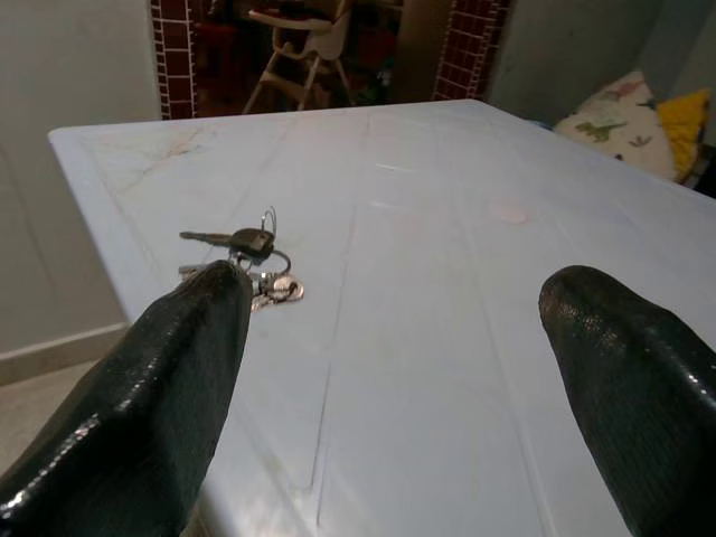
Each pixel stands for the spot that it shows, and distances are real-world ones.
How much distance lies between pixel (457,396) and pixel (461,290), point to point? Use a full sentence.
From pixel (457,396) to pixel (461,290) it is 11.2 centimeters.
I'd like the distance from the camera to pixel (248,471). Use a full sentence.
The distance between the lens and pixel (248,471) is 20.9 centimeters.
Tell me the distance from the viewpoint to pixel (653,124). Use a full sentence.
Pixel (653,124) appears at a camera distance of 110.0 centimeters.
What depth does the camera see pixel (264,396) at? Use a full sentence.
The camera sees pixel (264,396) at a depth of 24.5 centimeters.
